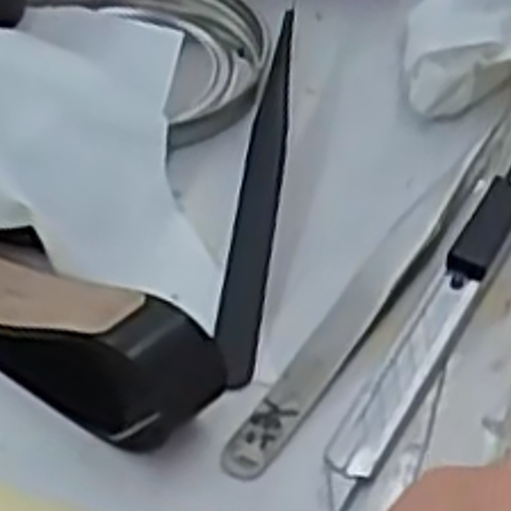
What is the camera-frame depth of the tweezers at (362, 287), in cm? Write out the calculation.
Edges: (502, 120), (232, 476)
Actual span across the line of sight ≈ 10.3 cm
Span in the image = √((502 - 232)² + (476 - 120)²) = 447 px
Focal length ≈ 1320 px
Depth = focal length · actual span / span in the image = 1320 · 10.3 / 447 = 30.4 cm
